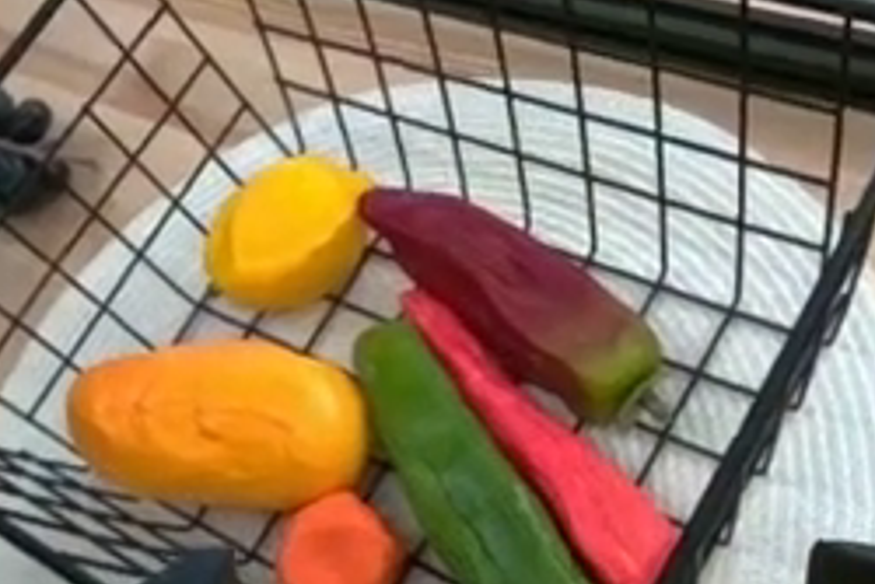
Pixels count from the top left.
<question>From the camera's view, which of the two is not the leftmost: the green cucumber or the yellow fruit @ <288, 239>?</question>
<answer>The green cucumber</answer>
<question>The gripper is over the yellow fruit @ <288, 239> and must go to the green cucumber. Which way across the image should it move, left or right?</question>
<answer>Right</answer>
